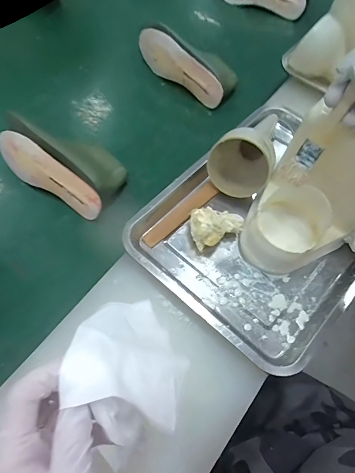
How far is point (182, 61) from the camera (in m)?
0.61
